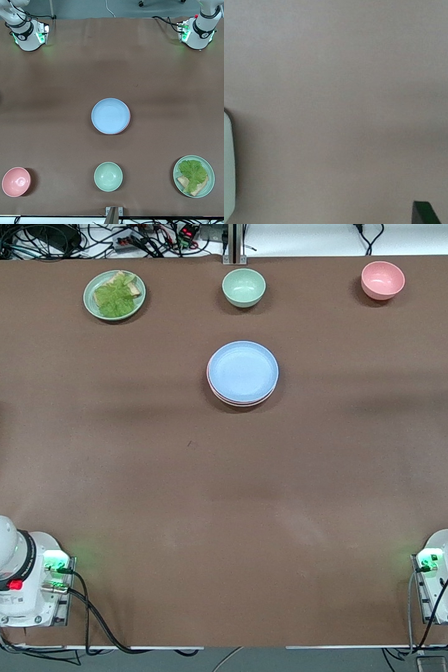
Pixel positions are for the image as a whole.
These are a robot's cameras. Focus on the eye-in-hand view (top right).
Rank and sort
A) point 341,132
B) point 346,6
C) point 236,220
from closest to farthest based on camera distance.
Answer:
point 346,6
point 341,132
point 236,220

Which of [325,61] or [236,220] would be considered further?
[236,220]

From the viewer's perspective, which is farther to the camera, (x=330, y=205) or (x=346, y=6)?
(x=330, y=205)

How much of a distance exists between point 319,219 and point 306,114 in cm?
22.9

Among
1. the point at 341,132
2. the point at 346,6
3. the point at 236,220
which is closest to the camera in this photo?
the point at 346,6

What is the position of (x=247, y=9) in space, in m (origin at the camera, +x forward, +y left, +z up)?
(0.651, 0.175, 0.203)

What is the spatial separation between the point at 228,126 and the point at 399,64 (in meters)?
0.363

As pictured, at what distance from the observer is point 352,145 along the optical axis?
0.696 m

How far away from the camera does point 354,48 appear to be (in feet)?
2.163

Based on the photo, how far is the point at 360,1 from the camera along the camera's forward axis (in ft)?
2.106

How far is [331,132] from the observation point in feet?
2.270

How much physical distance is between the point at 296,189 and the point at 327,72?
10.11 inches

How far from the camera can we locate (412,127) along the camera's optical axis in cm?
68.6

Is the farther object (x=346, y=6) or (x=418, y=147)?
(x=418, y=147)

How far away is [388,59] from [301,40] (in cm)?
17.7

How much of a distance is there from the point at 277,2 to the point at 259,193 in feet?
1.313

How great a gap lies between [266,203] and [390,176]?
27.1 cm

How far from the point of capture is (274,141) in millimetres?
699

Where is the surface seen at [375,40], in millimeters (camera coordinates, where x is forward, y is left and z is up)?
(655, -77, 141)

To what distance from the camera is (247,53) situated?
667mm

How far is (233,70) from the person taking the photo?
26.56 inches

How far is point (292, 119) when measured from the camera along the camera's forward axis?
0.690 metres

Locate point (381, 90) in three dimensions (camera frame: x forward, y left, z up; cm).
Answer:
(67.3, -9.1, 4.5)
